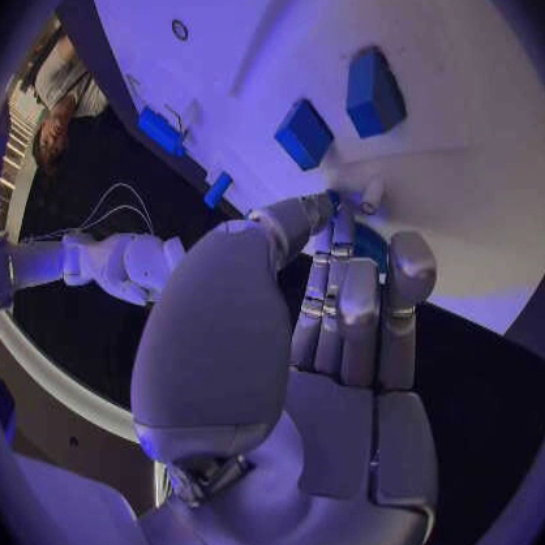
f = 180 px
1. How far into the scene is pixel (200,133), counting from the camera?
~16.2 cm
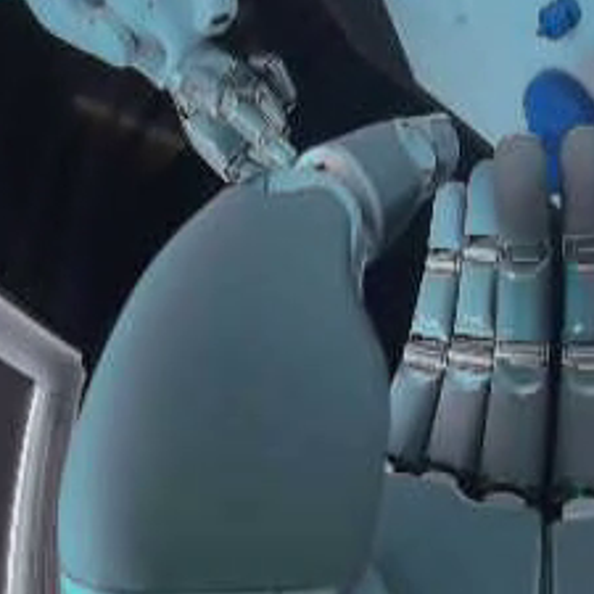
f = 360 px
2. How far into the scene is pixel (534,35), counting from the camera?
~13.6 cm
